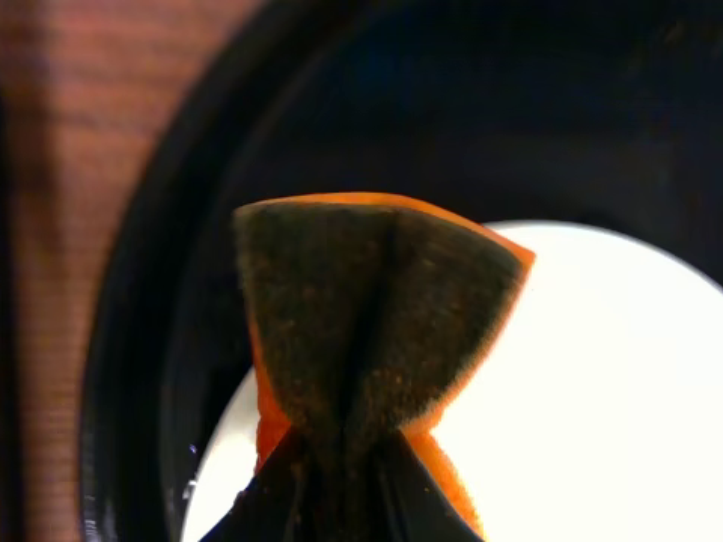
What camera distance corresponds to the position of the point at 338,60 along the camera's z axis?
0.14 meters

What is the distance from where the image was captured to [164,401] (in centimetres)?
13.1

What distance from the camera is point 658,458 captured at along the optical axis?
0.15 m

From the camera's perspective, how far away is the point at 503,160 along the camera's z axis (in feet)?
0.49

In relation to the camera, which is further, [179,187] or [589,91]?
[589,91]

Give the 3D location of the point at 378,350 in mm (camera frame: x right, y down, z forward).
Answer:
(3, 15, 92)

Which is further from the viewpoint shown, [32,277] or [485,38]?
[485,38]

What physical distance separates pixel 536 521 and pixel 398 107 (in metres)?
0.13

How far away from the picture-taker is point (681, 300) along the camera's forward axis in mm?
151

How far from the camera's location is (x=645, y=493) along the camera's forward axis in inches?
6.02

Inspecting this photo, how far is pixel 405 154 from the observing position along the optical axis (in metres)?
0.14

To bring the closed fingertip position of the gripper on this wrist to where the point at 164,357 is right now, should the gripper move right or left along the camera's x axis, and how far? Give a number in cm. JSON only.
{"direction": "left", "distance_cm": 4.9}

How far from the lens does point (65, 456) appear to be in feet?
0.42

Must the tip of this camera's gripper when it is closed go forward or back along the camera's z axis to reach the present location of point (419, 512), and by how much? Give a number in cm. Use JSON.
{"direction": "back", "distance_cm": 3.5}

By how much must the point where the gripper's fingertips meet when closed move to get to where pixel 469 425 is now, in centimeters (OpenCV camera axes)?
(3.6, 1.2, 5.0)

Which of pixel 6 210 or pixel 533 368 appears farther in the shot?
pixel 533 368

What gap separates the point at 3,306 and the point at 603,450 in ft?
0.58

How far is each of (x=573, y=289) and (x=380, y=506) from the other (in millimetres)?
106

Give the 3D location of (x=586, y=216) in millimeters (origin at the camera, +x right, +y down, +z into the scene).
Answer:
(69, -17, 152)

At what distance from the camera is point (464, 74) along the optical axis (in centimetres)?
14.7

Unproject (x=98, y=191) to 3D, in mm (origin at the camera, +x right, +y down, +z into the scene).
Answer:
(-72, -22, 130)

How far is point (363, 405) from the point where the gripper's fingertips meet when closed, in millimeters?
13

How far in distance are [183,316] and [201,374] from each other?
0.055 ft

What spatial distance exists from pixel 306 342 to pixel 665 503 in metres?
0.14

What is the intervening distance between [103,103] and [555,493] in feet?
0.57
